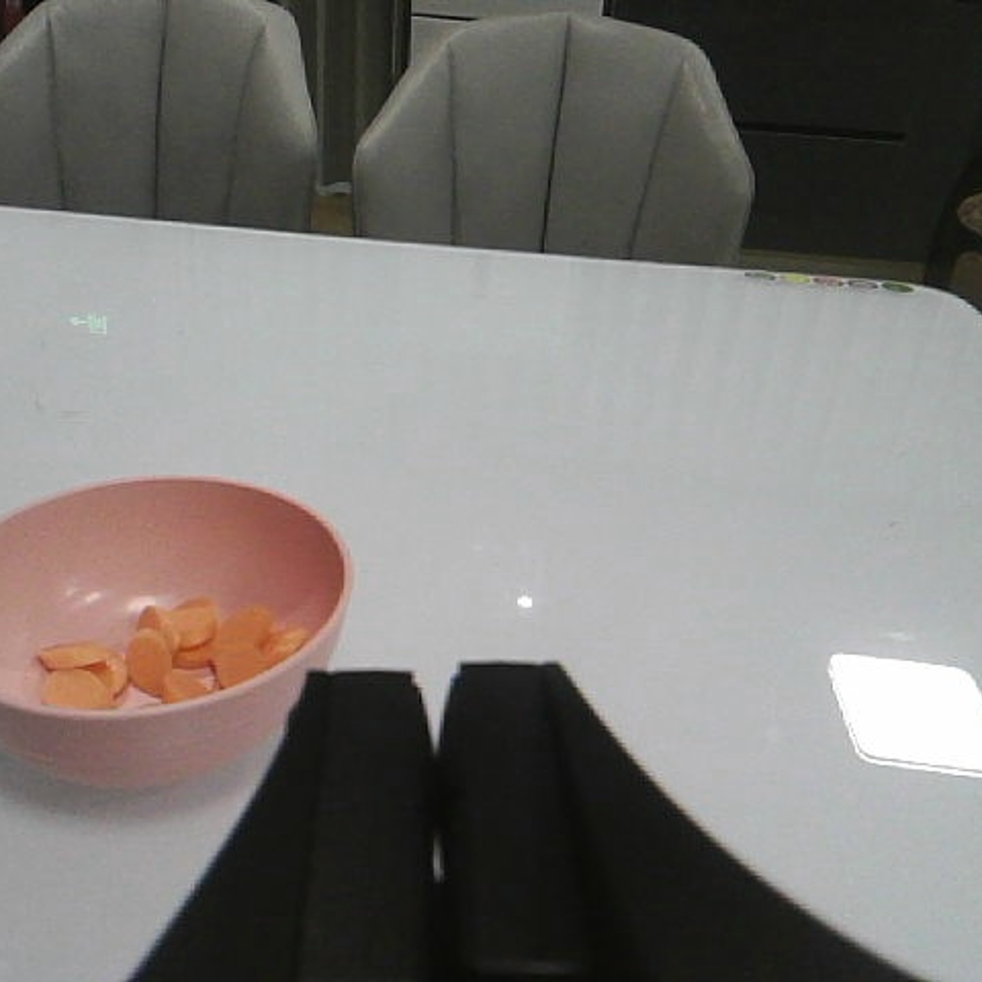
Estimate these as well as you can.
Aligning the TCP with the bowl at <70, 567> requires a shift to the left.
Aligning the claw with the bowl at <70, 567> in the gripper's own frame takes 132 millimetres left and 96 millimetres down.
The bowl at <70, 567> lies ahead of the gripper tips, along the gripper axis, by 240 millimetres.
